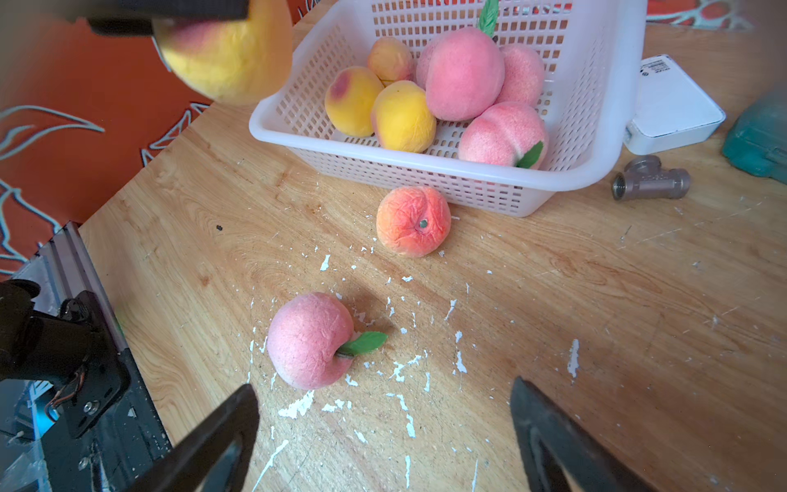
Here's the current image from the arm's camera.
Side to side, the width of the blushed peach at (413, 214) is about 7.0 cm.
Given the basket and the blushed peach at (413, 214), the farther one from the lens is the basket.
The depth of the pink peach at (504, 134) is 24.6 cm.
